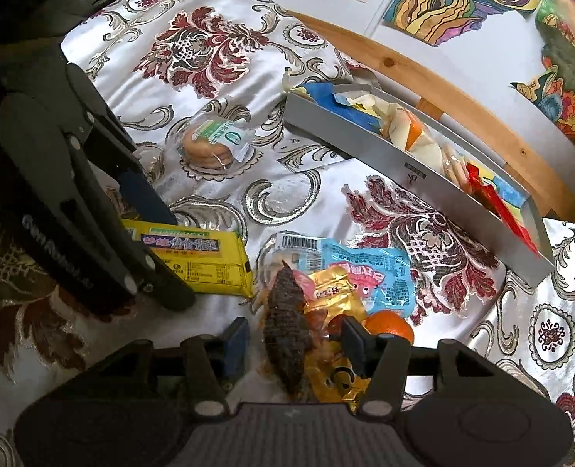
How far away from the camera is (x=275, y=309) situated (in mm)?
158

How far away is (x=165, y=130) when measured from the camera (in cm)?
24.4

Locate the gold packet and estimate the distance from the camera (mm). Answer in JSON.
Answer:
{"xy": [331, 297], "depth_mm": 174}

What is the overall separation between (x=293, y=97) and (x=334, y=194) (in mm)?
140

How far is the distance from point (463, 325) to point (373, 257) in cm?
9.4

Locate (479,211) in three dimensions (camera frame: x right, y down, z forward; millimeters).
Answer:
(175, -24, 220)

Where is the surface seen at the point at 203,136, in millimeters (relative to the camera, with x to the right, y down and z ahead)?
(-70, -82, 223)

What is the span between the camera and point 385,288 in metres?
0.19

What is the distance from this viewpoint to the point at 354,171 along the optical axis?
10.17 inches

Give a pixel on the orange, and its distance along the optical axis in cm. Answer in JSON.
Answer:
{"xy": [391, 324], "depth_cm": 16.1}

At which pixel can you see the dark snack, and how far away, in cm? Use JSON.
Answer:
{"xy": [287, 328], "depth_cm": 14.8}

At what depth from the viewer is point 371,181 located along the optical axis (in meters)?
0.25

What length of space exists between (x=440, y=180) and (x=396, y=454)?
24.7cm

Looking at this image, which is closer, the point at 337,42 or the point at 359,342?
the point at 359,342

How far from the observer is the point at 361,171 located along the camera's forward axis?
0.26 meters

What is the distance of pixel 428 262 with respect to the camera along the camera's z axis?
21.1cm

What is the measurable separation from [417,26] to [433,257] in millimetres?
497

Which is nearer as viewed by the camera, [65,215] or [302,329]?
[65,215]

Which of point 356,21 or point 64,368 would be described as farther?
point 356,21

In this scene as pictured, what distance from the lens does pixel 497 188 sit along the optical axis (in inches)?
14.45
